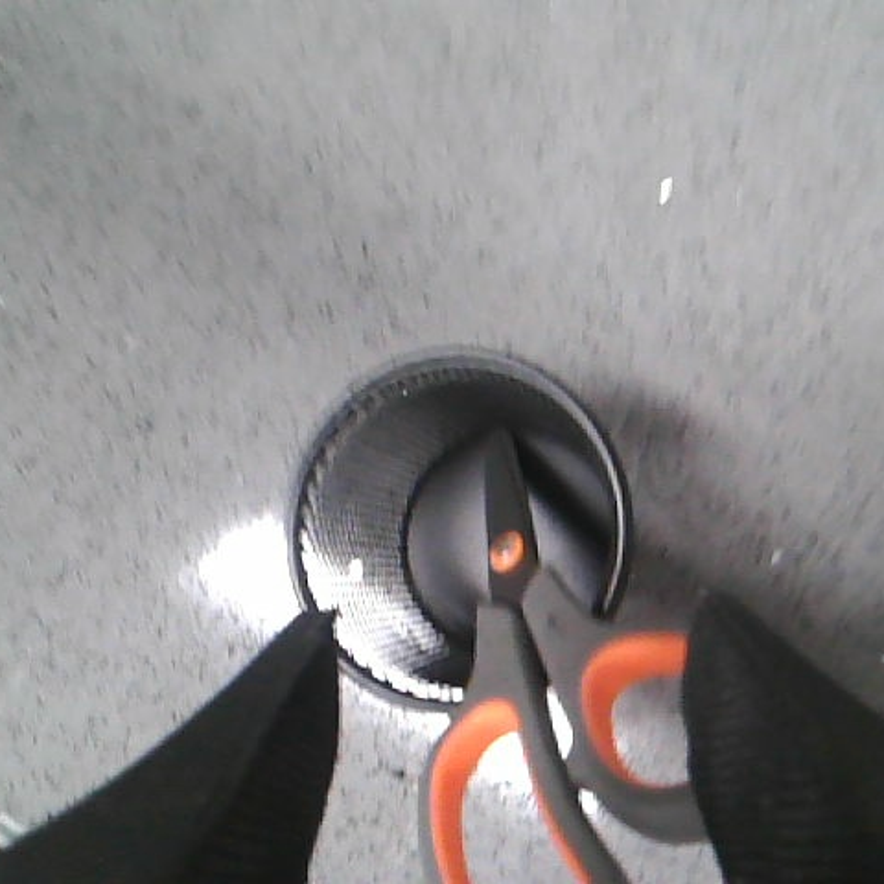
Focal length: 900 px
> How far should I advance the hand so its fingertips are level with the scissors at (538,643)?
About 58mm.
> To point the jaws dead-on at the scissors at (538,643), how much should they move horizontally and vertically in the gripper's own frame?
Right: 5mm, down: 36mm.
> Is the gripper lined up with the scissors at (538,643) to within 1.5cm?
No.
